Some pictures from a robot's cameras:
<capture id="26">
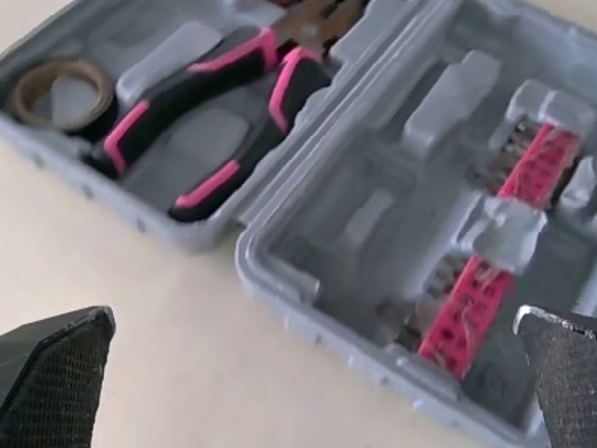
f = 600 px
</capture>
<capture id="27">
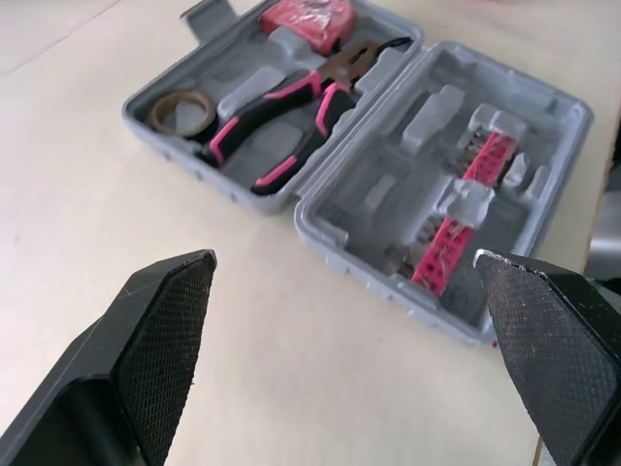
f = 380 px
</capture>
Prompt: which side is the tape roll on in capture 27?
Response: Left.

